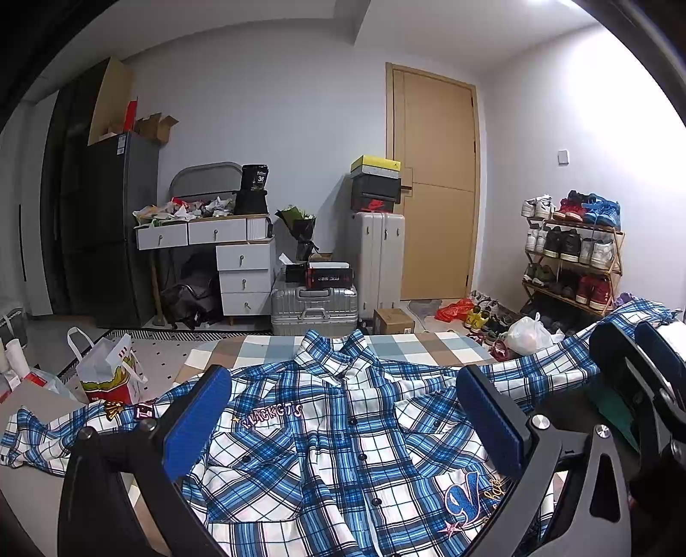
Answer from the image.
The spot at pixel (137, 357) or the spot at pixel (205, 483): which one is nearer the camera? The closer one is the spot at pixel (205, 483).
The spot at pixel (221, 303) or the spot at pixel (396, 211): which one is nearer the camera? The closer one is the spot at pixel (221, 303).
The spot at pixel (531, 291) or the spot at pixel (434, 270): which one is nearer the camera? The closer one is the spot at pixel (531, 291).
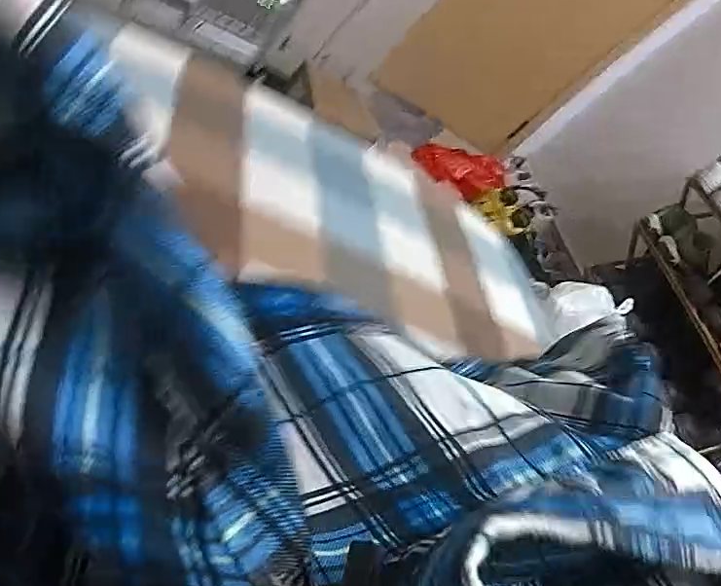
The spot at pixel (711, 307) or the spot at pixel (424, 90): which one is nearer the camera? The closer one is the spot at pixel (711, 307).
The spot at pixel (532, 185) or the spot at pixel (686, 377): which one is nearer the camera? The closer one is the spot at pixel (686, 377).
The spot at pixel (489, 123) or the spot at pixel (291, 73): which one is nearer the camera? The closer one is the spot at pixel (291, 73).
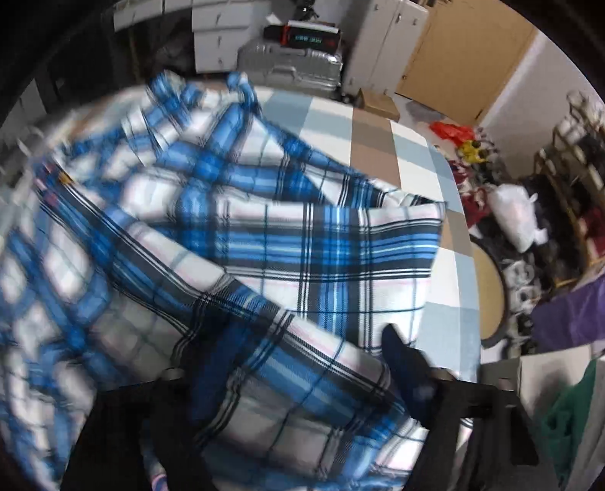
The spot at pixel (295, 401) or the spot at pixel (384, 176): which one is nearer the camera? The closer one is the spot at pixel (295, 401).
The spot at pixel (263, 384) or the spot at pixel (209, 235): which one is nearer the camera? The closer one is the spot at pixel (263, 384).
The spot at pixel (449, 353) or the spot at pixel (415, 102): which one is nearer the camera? The closer one is the spot at pixel (449, 353).
